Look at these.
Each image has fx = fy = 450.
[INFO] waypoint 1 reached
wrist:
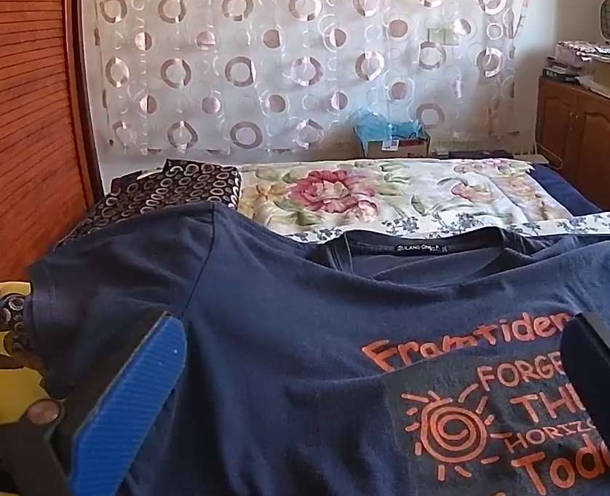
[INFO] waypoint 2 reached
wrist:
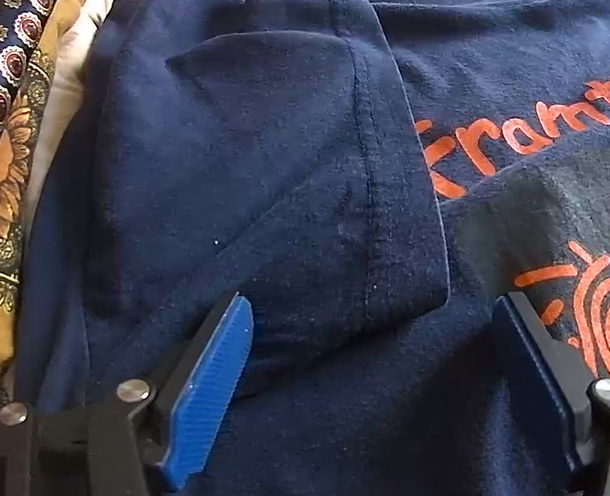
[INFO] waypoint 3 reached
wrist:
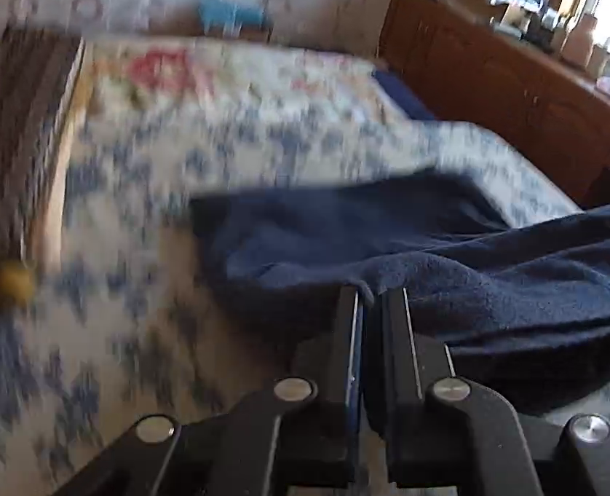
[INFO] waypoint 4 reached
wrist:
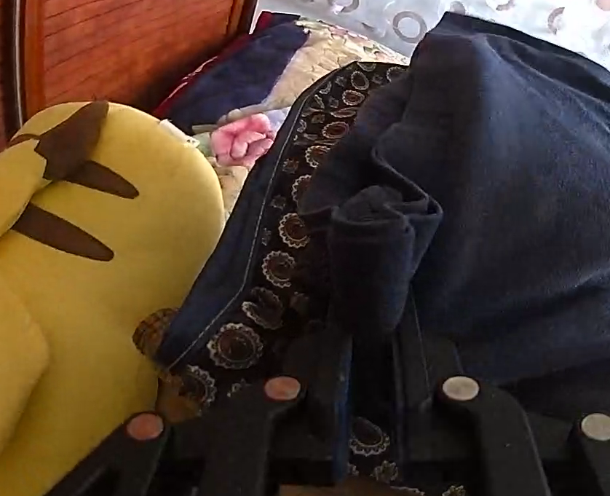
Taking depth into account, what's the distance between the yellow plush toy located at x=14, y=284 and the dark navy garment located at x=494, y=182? I'd say 28.5 cm.
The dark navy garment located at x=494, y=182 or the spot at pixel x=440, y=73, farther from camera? The spot at pixel x=440, y=73, it's more distant.
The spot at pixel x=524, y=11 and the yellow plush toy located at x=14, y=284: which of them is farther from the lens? The spot at pixel x=524, y=11 is further.
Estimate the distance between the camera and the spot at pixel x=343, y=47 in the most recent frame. I'd estimate 107.6 cm.
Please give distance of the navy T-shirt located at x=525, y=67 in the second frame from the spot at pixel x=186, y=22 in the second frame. 15.8 cm or so.
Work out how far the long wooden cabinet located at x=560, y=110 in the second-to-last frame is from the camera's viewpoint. Around 133.2 cm.
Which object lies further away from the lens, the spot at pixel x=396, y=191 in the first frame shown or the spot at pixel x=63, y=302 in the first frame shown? I think the spot at pixel x=396, y=191 in the first frame shown.
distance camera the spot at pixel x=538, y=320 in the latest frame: Looks like 11.9 cm.
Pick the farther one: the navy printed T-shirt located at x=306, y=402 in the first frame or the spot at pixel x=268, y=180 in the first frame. I'd go with the spot at pixel x=268, y=180 in the first frame.
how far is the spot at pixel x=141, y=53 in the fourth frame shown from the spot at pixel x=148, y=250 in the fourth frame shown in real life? roughly 52.3 cm
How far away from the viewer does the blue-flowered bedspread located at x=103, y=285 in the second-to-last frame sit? That's 28.0 cm.
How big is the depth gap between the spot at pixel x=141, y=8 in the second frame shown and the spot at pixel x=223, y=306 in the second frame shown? 6.2 cm farther.
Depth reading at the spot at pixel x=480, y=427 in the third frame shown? Close to 6.5 cm.
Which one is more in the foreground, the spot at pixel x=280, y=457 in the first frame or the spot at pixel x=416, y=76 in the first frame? I'd say the spot at pixel x=280, y=457 in the first frame.
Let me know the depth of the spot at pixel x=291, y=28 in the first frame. I'd say 192.7 cm.
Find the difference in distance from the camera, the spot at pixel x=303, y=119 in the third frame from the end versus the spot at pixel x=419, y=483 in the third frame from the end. I'd say 5.4 cm.
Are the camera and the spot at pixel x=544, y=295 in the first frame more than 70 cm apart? no
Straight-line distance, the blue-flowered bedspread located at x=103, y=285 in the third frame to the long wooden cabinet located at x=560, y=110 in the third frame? Best guess: 155.2 cm.
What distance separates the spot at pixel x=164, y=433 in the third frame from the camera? About 7.1 cm.
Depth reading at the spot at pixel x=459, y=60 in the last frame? The spot at pixel x=459, y=60 in the last frame sits about 19.5 cm away.
